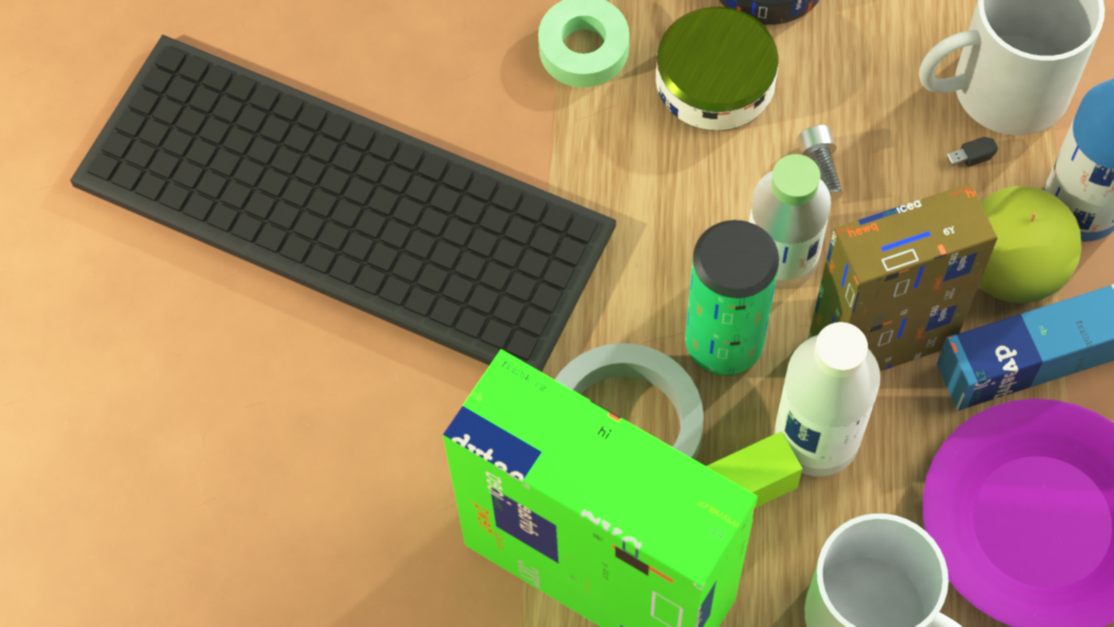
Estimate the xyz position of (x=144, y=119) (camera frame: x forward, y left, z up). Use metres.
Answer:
(1.430, 0.289, 0.136)

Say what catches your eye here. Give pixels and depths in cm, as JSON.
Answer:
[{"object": "bolt", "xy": [821, 153], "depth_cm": 140.6}, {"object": "keyboard", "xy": [345, 205], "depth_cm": 139.9}]

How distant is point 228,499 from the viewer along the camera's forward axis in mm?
1333

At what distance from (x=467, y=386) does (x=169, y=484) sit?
0.206 meters

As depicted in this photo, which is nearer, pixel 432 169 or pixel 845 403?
pixel 845 403

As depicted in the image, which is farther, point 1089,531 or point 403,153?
point 403,153

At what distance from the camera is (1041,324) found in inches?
52.04

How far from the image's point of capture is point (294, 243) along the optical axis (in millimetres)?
1388

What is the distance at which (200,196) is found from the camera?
4.607ft

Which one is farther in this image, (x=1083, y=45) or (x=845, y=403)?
(x=1083, y=45)

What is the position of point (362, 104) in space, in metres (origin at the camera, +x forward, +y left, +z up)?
(1.451, 0.138, 0.149)

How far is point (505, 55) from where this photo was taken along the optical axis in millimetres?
1465

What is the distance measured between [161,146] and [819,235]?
1.518 ft

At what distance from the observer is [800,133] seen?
1.412m

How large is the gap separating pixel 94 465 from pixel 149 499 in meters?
0.045

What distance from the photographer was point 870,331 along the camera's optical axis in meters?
1.283

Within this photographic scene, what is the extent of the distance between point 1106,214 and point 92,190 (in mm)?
691

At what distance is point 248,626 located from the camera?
4.258 feet
